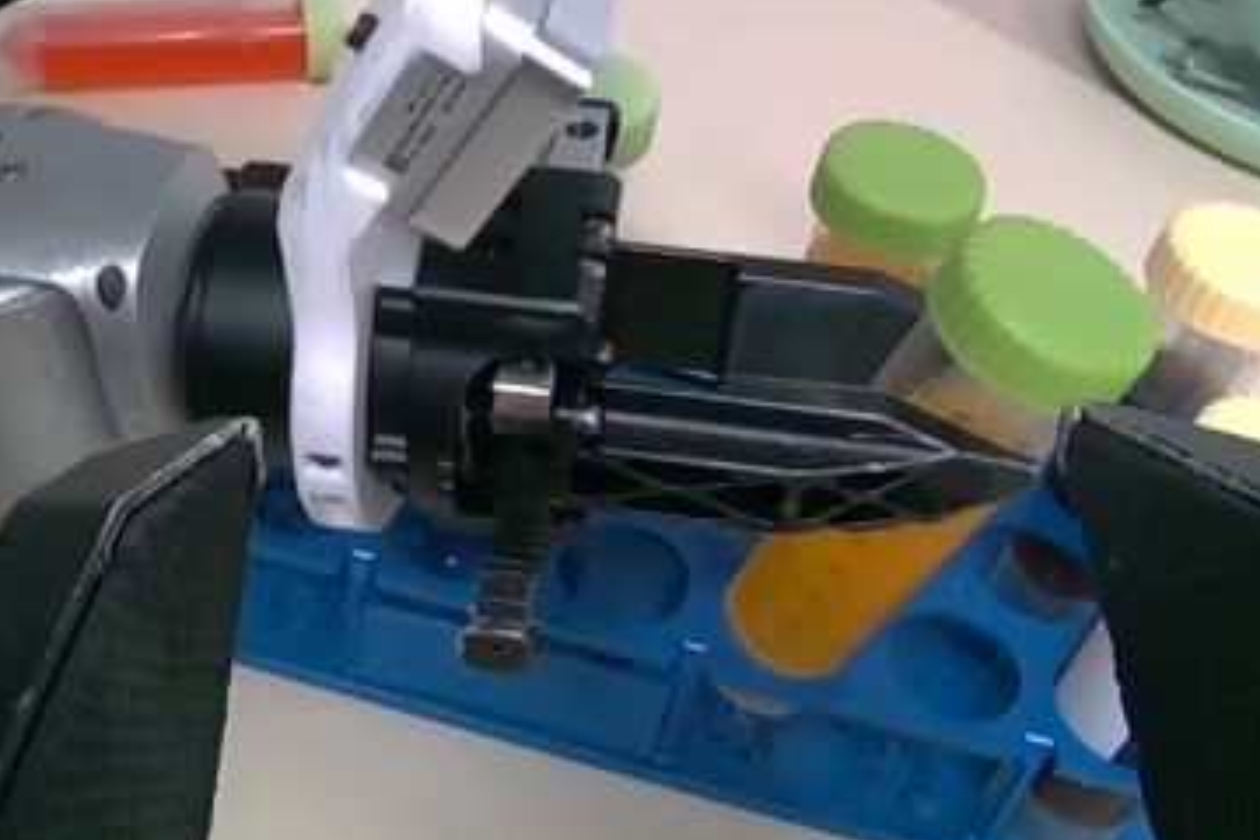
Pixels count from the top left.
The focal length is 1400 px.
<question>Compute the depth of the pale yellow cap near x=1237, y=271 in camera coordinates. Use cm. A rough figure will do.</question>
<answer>27 centimeters</answer>
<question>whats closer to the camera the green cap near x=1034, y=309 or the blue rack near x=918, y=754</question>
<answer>The green cap</answer>
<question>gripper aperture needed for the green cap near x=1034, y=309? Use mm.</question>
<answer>31 millimeters</answer>
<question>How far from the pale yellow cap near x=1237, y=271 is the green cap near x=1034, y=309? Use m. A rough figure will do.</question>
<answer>0.09 meters</answer>
